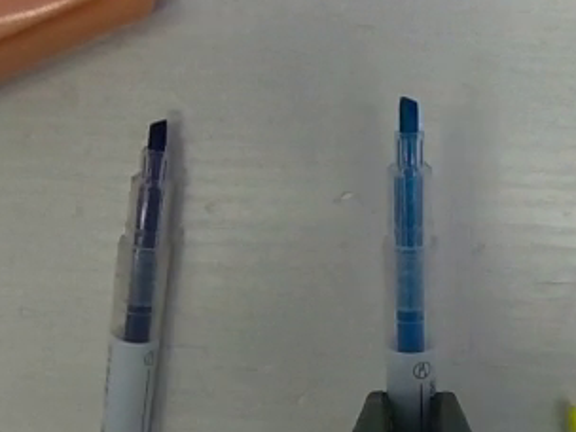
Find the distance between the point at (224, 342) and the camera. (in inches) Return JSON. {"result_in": 6.5}
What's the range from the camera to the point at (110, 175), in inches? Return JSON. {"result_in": 6.3}
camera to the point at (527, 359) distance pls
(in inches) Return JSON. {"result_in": 6.1}
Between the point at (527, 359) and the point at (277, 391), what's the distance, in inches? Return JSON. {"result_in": 2.2}
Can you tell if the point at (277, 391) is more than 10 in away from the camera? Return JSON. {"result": false}
